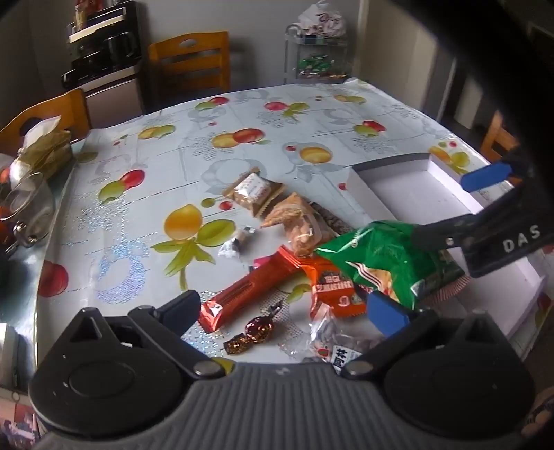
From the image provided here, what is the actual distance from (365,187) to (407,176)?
0.452 ft

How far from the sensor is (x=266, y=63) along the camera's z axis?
4.340 feet

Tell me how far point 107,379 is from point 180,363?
0.86 inches

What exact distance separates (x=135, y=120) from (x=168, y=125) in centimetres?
13.4

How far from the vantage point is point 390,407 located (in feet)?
0.144

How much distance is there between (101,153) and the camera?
0.442 metres

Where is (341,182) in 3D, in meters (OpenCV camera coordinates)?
(0.090, -0.074, 0.379)

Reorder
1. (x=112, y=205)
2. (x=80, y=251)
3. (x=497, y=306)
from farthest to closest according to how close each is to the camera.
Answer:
(x=112, y=205)
(x=80, y=251)
(x=497, y=306)

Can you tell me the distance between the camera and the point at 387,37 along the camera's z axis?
60.56 inches

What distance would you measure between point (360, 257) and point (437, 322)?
13.6cm

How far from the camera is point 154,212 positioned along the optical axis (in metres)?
0.331

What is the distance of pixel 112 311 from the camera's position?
0.749 feet

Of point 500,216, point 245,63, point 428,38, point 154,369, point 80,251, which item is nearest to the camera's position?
point 154,369

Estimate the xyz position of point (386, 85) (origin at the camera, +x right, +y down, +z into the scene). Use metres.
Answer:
(0.944, -1.316, 1.916)

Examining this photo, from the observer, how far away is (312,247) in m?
0.266

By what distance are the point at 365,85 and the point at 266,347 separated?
30.21 inches

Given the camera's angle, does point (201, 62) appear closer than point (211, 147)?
No

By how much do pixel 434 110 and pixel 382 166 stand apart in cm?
257.0

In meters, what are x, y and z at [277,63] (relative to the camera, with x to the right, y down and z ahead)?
(-0.024, -1.034, 1.339)

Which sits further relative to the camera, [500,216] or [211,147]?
[211,147]

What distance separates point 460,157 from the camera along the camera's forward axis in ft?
1.447

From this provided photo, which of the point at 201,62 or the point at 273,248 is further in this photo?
the point at 201,62

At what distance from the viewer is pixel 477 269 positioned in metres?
0.094
